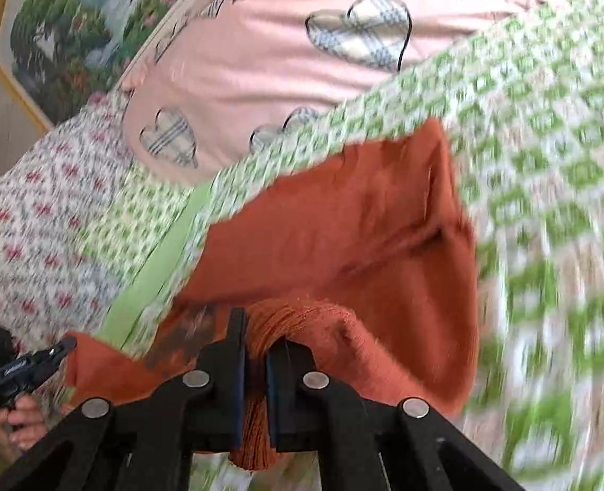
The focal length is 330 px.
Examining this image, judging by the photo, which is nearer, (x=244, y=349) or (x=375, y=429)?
(x=375, y=429)

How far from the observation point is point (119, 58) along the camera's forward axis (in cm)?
91.3

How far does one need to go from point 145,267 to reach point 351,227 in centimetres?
63.2

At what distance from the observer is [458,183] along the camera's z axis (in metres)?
0.31

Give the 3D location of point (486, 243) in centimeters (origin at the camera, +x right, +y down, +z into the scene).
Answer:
(15.0, 0.0, 23.2)

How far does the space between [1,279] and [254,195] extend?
25.50 inches

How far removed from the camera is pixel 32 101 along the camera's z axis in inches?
46.66

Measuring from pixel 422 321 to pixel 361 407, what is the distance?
0.16m

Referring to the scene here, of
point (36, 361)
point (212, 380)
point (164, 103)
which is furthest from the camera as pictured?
point (164, 103)

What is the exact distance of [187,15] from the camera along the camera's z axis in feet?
2.29

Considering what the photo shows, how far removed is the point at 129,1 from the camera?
2.422 ft

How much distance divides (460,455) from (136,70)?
1.25 m

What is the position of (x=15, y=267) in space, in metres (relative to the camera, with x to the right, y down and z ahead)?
(-0.684, 0.063, 0.555)

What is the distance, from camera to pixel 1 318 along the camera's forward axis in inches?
19.44

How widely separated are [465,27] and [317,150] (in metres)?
0.39

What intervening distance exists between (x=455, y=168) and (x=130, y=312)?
26.72 inches

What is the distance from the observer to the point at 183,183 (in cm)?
95.1

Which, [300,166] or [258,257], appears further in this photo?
[300,166]

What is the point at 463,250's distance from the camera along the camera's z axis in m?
0.23

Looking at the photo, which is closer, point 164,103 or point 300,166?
point 300,166

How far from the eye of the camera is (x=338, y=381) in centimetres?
8.1

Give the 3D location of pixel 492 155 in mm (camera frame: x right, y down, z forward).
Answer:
(205, -91, 292)

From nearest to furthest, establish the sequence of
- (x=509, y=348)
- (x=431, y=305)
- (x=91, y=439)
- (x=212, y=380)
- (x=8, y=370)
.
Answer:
(x=91, y=439), (x=212, y=380), (x=509, y=348), (x=431, y=305), (x=8, y=370)
